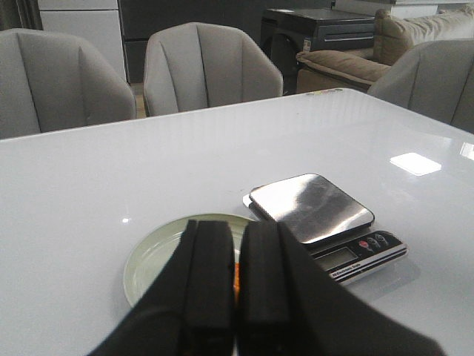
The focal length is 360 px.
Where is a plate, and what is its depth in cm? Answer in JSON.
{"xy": [150, 255], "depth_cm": 45.5}
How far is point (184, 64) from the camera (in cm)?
120.8
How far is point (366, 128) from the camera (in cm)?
87.1
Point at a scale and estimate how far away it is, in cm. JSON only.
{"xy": [324, 218], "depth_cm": 49.5}
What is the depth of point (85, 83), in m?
1.045
